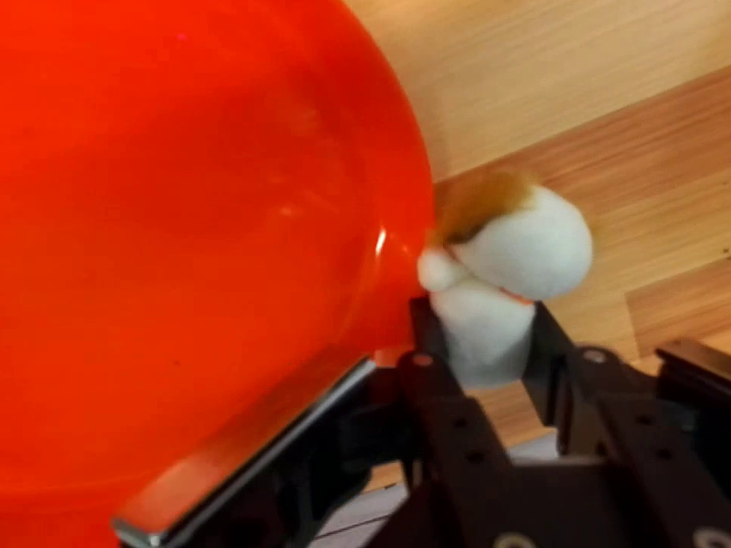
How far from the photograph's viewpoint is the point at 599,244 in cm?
17.5

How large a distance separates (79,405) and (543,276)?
0.547ft

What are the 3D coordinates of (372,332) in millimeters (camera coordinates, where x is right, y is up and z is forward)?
(2, -19, 184)

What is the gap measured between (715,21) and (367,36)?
3.65 inches

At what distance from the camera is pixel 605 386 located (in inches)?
4.49

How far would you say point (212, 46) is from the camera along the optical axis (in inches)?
5.89

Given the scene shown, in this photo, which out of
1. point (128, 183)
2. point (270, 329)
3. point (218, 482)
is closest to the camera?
point (218, 482)

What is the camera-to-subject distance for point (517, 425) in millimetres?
207

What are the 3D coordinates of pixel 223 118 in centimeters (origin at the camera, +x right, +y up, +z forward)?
(-4.0, 4.4, 15.8)

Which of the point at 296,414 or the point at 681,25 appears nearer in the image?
the point at 296,414

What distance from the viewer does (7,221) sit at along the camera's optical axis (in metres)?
0.173

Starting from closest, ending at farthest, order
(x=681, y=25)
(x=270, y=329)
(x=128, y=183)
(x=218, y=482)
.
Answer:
(x=218, y=482) < (x=681, y=25) < (x=128, y=183) < (x=270, y=329)

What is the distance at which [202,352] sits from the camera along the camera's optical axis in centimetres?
19.3

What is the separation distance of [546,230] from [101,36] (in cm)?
12.5

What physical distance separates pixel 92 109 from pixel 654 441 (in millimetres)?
158

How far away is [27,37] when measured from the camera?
150 mm

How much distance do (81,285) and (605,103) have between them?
0.169 meters

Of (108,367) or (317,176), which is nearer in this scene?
(317,176)

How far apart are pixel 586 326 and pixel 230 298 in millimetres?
120

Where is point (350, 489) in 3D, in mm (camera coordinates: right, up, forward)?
(-3, -46, 121)

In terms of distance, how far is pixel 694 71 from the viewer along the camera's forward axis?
151 millimetres

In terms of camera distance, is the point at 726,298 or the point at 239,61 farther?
the point at 726,298

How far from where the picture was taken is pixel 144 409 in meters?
0.204
